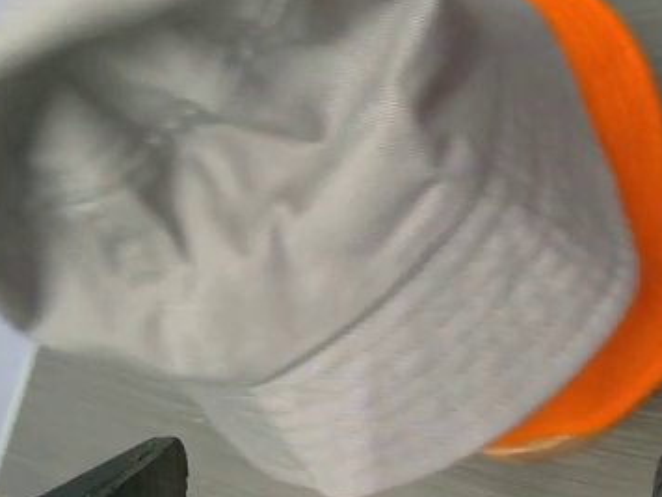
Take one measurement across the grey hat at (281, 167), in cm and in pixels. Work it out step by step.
Physical size ≈ 16.3 cm
Edge pixels: (3, 9), (598, 348)
Size in pixels = √((598 − 3)² + (348 − 9)²) = 685 px
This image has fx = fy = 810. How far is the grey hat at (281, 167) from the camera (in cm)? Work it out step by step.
Distance = focal length × physical size / size in pixels = 810 × 16.3 / 685 = 19.3 cm
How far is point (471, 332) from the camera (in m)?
0.216
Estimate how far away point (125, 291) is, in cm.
24.1
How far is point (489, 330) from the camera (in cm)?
21.5
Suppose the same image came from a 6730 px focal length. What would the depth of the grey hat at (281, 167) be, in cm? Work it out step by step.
Distance = focal length × physical size / size in pixels = 6730 × 16.3 / 685 = 160.1 cm
